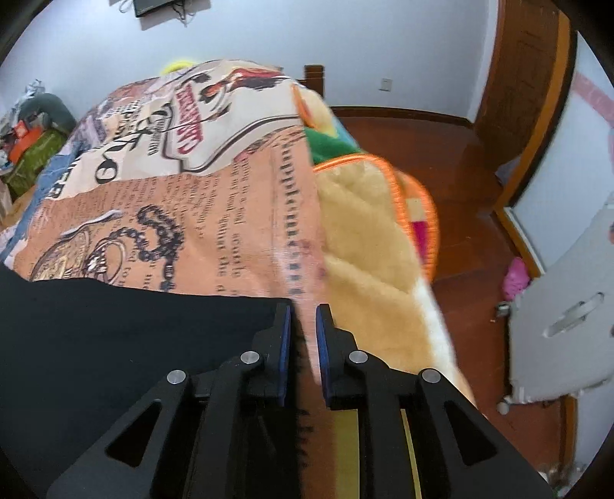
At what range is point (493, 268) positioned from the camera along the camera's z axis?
2.428 ft

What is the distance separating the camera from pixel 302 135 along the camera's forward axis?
0.214 m

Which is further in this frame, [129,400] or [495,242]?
[495,242]

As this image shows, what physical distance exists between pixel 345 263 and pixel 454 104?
2.079 meters

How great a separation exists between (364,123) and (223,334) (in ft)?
5.192

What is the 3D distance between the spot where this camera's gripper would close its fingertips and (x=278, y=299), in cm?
1.9

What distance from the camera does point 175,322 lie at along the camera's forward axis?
12.5 centimetres

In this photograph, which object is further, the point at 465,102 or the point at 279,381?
the point at 465,102

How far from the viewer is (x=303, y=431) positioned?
0.343 feet

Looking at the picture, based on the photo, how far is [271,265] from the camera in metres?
0.156

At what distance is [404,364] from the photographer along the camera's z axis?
0.123 metres

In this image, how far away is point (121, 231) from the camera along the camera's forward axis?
0.168 m

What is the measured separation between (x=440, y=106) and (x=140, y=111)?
1949mm

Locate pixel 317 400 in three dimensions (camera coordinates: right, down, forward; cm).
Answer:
(1.0, 8.0, 11.3)

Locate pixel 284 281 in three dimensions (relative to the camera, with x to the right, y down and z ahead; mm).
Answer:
(-10, 17, 150)

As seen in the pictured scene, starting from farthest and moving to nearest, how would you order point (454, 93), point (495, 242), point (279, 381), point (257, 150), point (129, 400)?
1. point (454, 93)
2. point (495, 242)
3. point (257, 150)
4. point (129, 400)
5. point (279, 381)

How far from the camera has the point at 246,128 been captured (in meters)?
0.232

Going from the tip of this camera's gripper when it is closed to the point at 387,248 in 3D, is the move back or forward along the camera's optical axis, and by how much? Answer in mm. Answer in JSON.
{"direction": "forward", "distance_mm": 32}

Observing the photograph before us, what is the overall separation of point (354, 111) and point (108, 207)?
1.609m

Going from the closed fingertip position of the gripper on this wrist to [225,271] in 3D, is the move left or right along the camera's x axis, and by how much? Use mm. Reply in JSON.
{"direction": "left", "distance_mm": 52}

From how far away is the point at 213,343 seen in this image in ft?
0.391

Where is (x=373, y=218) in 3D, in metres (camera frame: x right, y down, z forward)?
(0.054, -0.027, 0.169)

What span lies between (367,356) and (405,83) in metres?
1.802

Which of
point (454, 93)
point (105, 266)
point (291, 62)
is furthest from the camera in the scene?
point (454, 93)

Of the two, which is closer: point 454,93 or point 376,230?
point 376,230

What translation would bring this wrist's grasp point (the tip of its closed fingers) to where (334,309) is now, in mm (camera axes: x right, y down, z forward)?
(19, -3, 11)

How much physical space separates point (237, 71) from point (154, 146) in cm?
21.3
